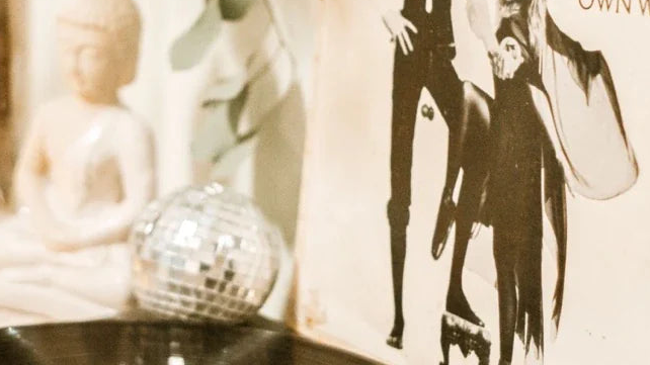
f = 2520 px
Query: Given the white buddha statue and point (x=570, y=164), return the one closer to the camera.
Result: Point (x=570, y=164)
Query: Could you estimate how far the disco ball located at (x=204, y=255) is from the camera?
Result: 4.2 feet
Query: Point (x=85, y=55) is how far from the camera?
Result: 4.4 feet
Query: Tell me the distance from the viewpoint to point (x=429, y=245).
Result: 4.1 feet
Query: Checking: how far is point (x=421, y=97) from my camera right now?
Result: 4.1 feet
